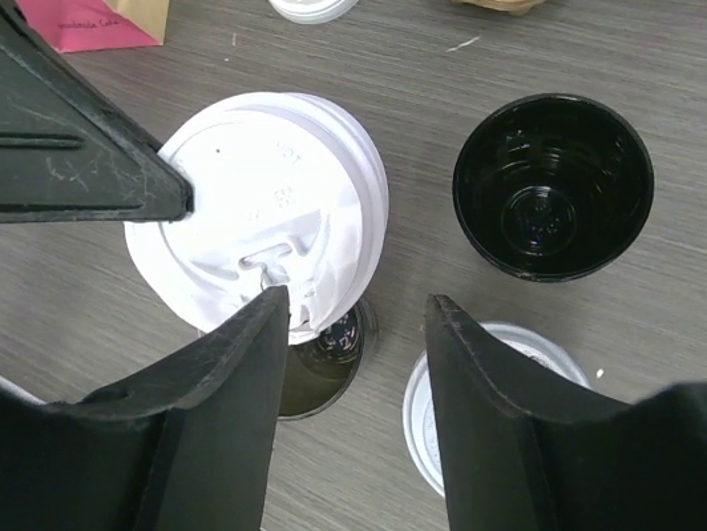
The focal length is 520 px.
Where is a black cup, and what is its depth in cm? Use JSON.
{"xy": [553, 186], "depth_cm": 32.4}
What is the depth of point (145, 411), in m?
0.07
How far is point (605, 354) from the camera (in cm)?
31.9
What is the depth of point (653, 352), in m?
0.31
